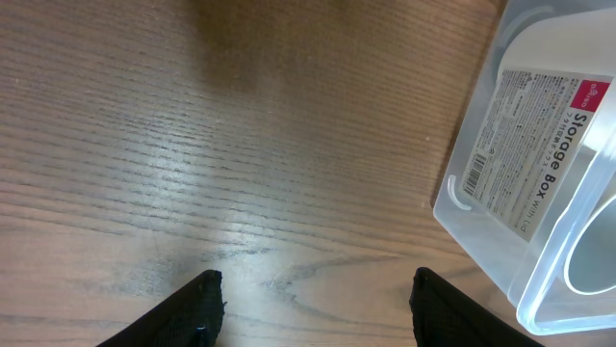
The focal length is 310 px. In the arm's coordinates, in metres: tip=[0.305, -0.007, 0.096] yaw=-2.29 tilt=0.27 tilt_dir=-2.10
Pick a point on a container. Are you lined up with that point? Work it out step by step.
Container: pixel (525, 207)
Spot straight below the gripper: (266, 162)
Error right in the image: about 0.107 m
Error up in the image: about 0.001 m
Image right, in the arm's axes = (cos(yaw), sin(yaw)) = (cos(-2.29), sin(-2.29)) = (-0.659, -0.752)
Image up, in the arm's axes = (-sin(yaw), cos(yaw)) = (0.752, -0.659)
Move = error right * image right + error up * image up = 0.107 * (-0.659, -0.752) + 0.001 * (0.752, -0.659) = (-0.070, -0.081) m
Goal = tip + move = (0.305, -0.007) + (-0.070, -0.081) = (0.235, -0.088) m
Distance to move = sqrt((-0.070)^2 + (-0.081)^2) = 0.107 m
Lined up (within 0.02 m)? 0.107 >= 0.02, so no
